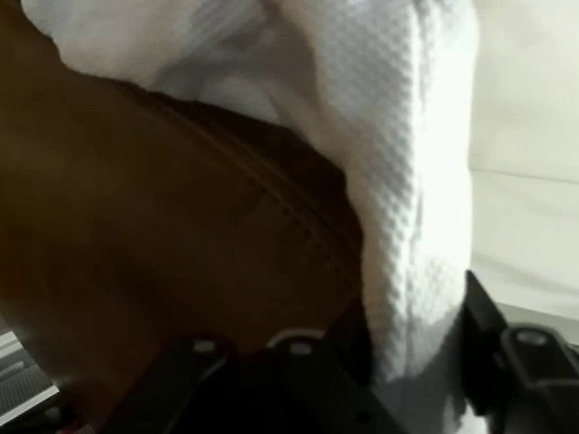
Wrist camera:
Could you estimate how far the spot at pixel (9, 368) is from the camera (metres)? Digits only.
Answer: 0.885
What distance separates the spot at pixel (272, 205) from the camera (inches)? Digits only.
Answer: 7.3
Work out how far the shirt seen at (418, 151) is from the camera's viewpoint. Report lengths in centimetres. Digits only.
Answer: 13.7
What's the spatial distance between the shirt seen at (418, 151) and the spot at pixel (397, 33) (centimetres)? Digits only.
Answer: 2.6
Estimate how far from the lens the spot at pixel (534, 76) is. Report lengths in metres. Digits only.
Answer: 1.384
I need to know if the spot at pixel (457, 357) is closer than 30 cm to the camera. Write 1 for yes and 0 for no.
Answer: 1
